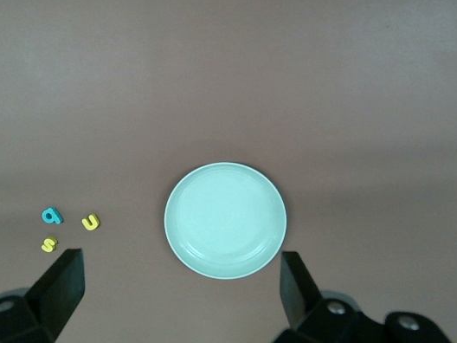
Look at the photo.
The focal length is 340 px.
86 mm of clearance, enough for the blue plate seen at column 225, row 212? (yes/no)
No.
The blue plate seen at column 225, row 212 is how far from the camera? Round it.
Estimated at 56 cm.
